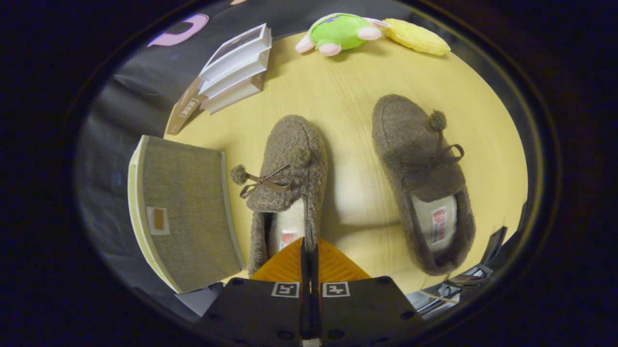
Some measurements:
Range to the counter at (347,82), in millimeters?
219
